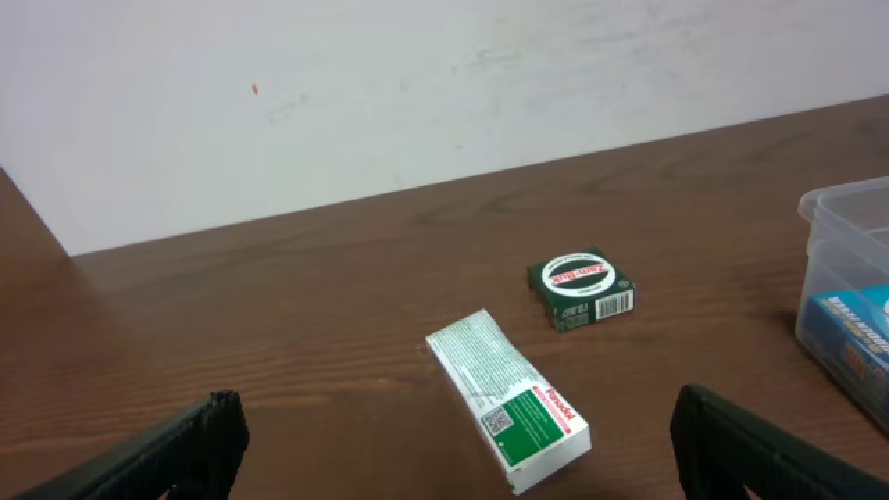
[INFO] measured fingertip distance to the container near <843, 307>: 0.274 meters.
[INFO] range to the green Zam-Buk box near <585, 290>: 0.334 meters.
